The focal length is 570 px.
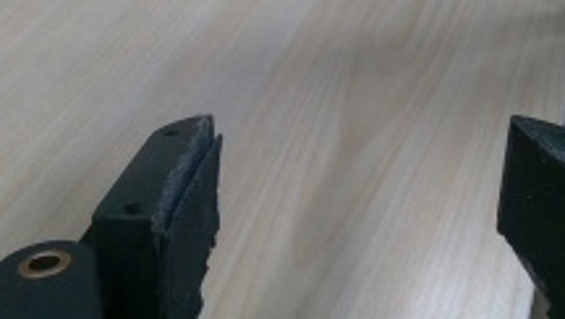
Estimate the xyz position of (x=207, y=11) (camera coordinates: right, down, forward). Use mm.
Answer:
(-28, -56, 211)

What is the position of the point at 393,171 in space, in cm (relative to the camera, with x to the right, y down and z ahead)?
(3.7, 0.4, 18.6)

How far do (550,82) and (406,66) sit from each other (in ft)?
0.20

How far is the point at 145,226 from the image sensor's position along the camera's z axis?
2.82 inches

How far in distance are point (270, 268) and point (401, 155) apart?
6.0 cm

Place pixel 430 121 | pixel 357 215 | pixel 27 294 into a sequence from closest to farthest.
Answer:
pixel 27 294
pixel 357 215
pixel 430 121

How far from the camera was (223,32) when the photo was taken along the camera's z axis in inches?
8.14

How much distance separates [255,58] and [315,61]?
2.2cm

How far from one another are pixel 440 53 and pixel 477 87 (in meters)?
0.02

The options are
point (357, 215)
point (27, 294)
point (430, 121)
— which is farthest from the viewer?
point (430, 121)

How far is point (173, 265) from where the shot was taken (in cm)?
7.7

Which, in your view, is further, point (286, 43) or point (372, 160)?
point (286, 43)

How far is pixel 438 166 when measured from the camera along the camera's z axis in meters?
0.19

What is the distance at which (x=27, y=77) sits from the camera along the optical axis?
0.609ft

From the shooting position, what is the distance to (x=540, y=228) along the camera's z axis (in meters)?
0.09

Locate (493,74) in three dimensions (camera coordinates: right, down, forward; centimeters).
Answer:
(8.2, -3.3, 21.5)

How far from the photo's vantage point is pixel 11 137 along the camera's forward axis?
0.571 feet

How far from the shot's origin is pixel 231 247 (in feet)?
0.54

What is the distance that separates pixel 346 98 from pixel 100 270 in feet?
0.45

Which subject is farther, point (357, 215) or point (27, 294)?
point (357, 215)

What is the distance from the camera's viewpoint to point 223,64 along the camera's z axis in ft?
0.65

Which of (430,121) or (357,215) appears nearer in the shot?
(357,215)

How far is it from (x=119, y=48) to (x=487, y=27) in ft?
0.48
